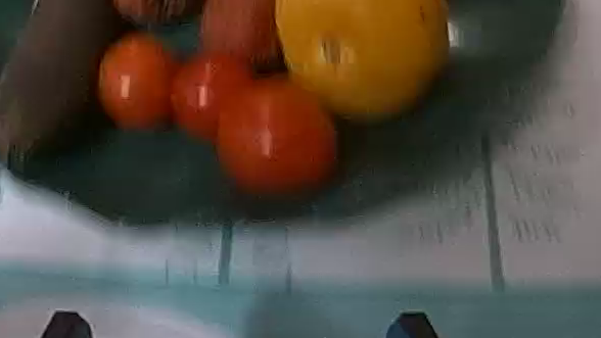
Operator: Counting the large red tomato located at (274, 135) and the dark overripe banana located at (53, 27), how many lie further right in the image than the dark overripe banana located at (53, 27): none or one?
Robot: one
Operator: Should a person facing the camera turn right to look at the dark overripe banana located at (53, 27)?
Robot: yes
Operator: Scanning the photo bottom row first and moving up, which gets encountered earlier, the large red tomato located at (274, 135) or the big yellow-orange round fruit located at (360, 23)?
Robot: the large red tomato
